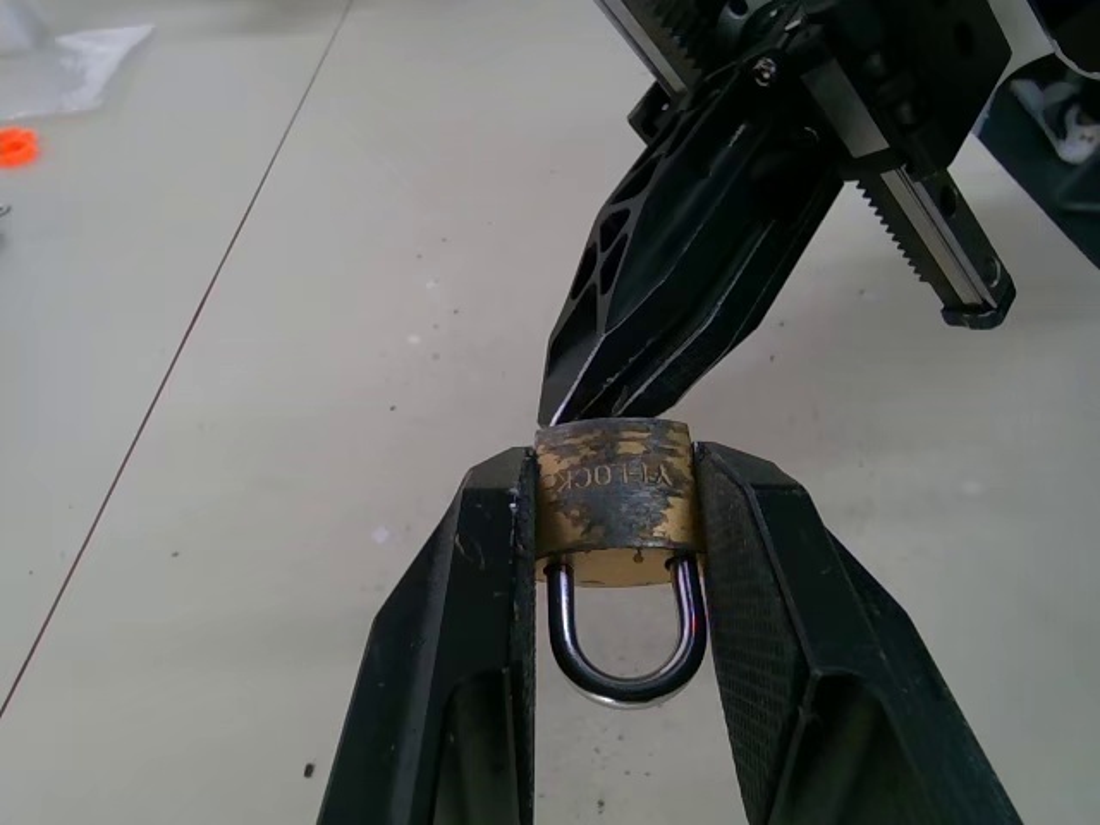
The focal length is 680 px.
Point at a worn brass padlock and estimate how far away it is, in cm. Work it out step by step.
Location: (616, 476)
Endpoints: (616, 420), (623, 705)
Span in the image = √((623 − 616)² + (705 − 420)²) = 285 px
Physical span ≈ 3.7 cm
Depth = focal length × physical span / span in the image = 680 × 3.7 / 285 = 8.8 cm
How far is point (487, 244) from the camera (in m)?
0.31
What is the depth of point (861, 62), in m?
0.11
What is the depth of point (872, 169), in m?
0.12
